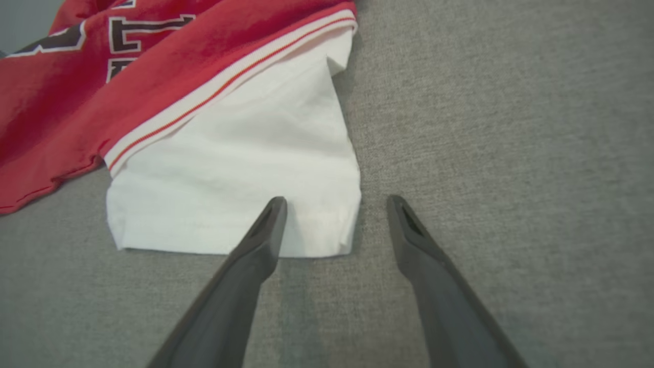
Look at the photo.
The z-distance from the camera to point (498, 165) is 4 in.
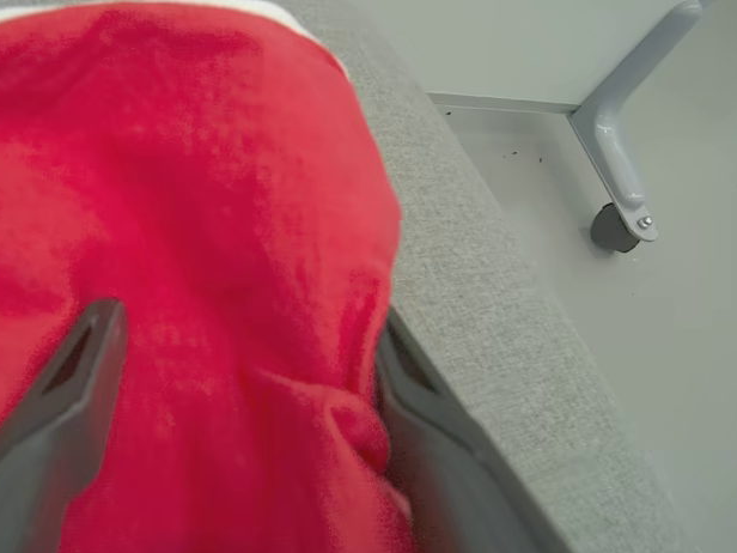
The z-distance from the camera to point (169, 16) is 4 in.
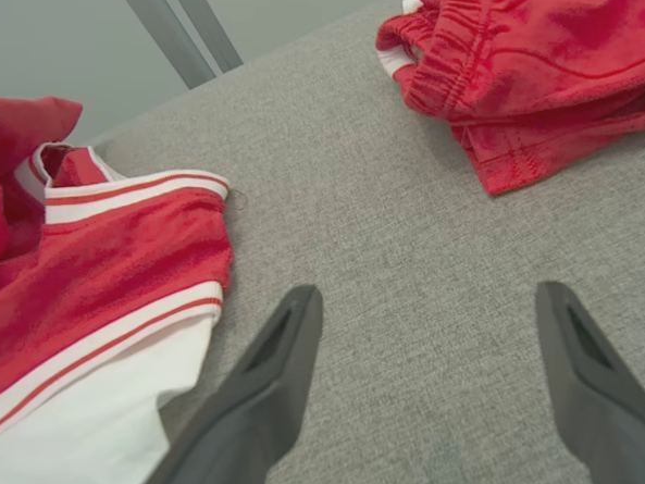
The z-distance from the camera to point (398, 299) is 7 in.
